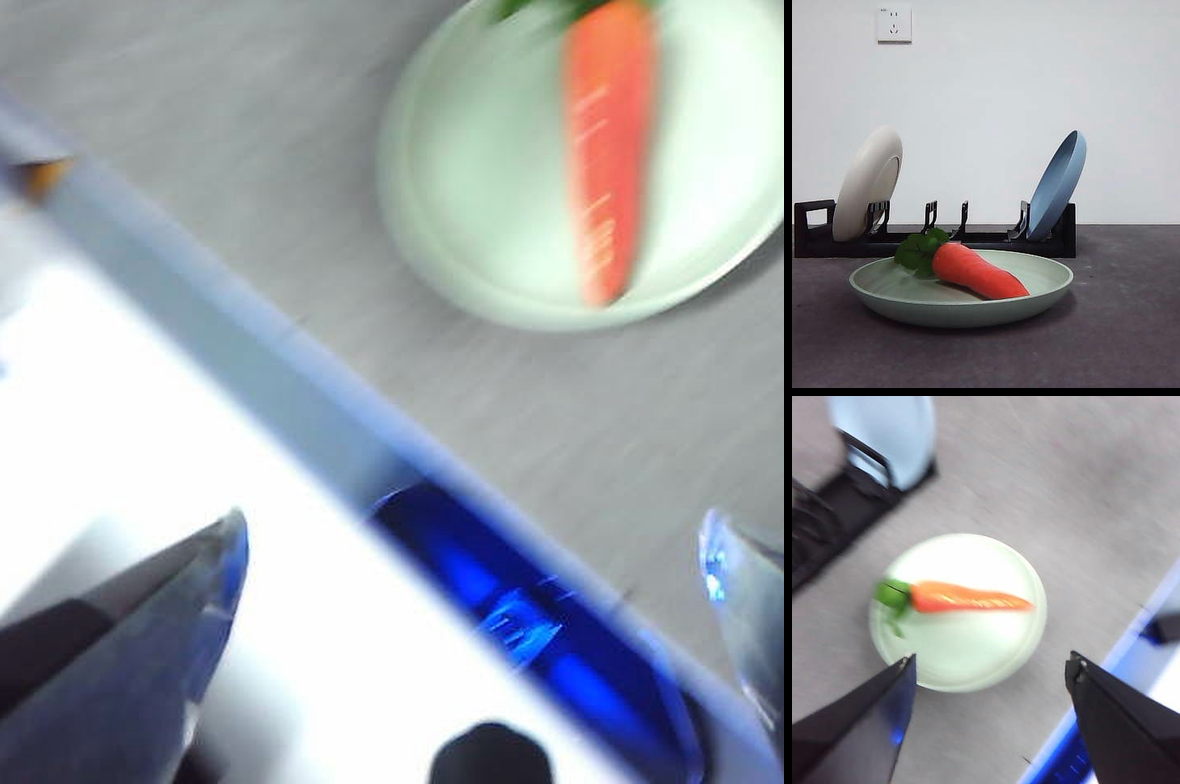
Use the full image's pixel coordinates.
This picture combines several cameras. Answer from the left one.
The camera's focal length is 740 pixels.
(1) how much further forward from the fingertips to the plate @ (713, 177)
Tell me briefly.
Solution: Looks like 242 mm.
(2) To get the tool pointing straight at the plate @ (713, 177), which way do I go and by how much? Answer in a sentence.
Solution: I'd say 109 mm to the right and 40 mm up.
